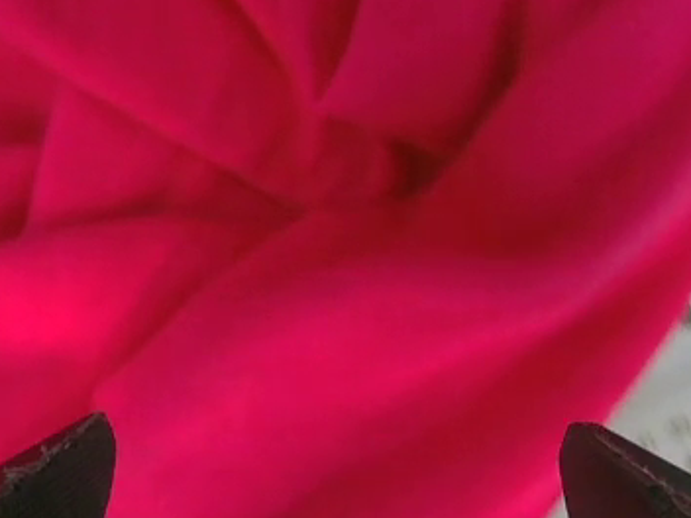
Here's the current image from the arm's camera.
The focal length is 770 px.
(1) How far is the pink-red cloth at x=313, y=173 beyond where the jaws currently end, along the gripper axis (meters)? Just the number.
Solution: 0.068
